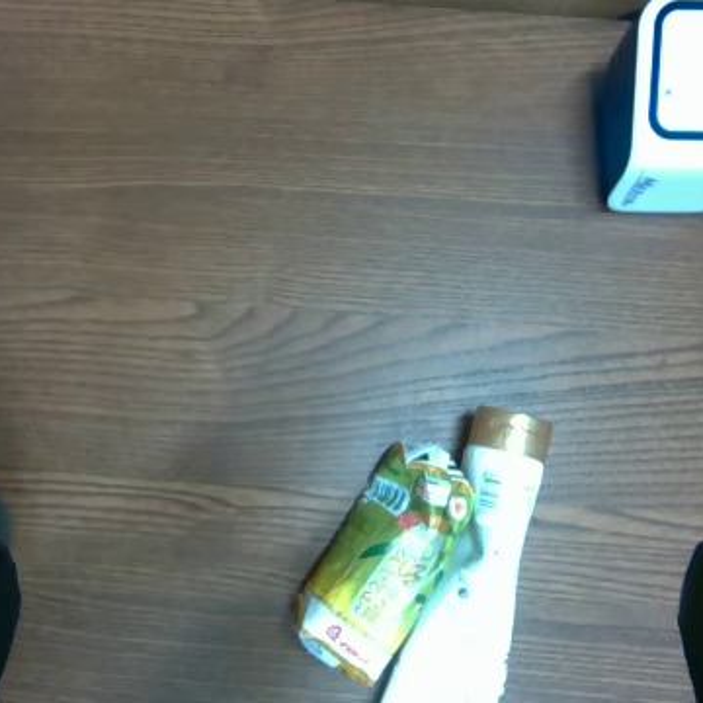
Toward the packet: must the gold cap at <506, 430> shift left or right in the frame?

Left.

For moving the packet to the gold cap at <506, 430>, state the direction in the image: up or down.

Up.

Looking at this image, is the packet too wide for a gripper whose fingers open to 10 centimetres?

No.

